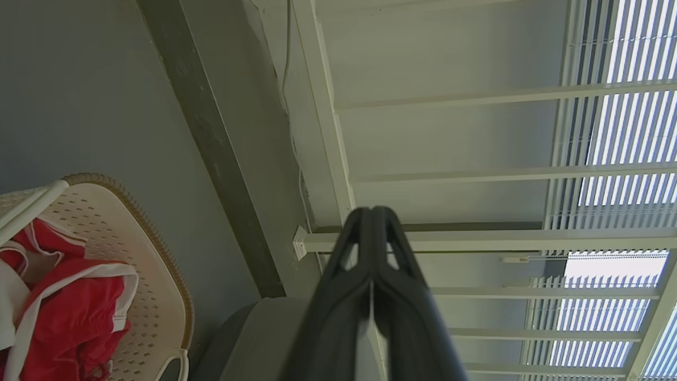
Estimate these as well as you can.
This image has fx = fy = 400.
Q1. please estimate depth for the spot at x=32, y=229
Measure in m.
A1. Depth: 0.433 metres.

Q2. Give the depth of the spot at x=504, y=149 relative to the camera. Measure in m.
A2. 1.070 metres.

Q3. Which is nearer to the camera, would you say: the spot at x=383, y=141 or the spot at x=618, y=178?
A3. That's the spot at x=618, y=178.

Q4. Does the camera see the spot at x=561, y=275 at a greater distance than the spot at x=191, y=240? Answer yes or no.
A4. Yes.

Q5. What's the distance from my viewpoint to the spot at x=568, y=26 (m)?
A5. 0.786 metres.

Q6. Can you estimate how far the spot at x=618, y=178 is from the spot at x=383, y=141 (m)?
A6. Just about 0.609 metres.

